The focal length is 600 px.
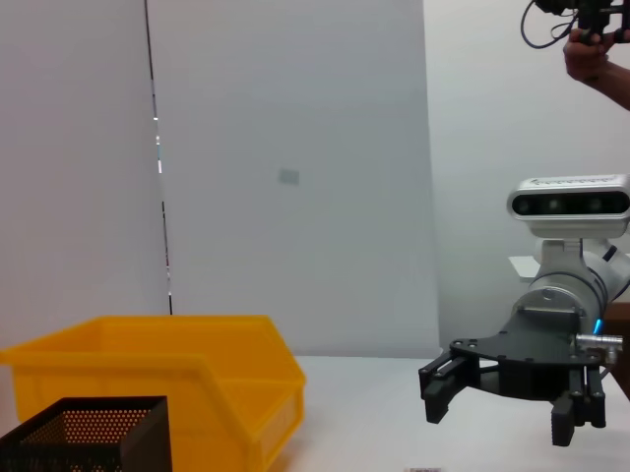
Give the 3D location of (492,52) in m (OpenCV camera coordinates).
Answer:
(0.695, -0.703, 2.283)

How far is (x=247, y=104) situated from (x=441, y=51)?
1.683m

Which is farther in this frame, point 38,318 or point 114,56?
point 114,56

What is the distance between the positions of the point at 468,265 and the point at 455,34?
2.927 feet

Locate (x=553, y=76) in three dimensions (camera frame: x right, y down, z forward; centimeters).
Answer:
(91.1, -60.5, 225.0)

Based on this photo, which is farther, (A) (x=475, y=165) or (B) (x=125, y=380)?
(A) (x=475, y=165)

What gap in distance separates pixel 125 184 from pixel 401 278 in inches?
15.39

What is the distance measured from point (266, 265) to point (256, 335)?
12.60 inches

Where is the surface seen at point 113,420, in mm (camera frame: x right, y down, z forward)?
(-121, 114, 377)

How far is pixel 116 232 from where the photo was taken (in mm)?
773

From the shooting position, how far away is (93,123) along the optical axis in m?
0.737

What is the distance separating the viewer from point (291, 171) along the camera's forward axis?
84.1cm

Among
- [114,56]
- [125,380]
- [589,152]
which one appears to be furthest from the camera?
[589,152]

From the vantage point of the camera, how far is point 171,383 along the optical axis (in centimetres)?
43.4

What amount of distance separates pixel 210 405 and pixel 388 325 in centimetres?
44.1

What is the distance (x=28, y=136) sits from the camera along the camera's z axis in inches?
24.90

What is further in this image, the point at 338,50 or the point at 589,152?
the point at 589,152

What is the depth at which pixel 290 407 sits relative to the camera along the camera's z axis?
506 millimetres

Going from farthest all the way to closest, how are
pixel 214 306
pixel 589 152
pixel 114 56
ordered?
pixel 589 152 > pixel 214 306 > pixel 114 56

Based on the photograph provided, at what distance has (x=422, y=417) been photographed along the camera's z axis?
596 mm

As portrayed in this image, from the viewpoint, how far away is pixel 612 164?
88.25 inches

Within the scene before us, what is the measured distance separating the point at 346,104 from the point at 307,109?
0.055 m

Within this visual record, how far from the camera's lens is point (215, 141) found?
0.863 metres
